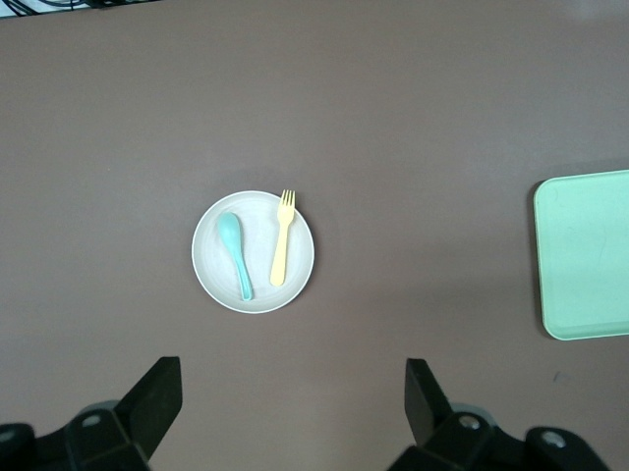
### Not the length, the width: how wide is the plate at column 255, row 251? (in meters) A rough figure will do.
Approximately 0.20 m.

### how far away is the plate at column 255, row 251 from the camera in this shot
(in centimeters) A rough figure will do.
Approximately 63 cm.

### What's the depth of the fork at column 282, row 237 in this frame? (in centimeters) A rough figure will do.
Approximately 61 cm.

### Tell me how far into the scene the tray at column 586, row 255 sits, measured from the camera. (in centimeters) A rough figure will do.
Approximately 61 cm.

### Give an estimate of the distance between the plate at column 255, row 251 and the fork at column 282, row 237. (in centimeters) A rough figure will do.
Approximately 6 cm.

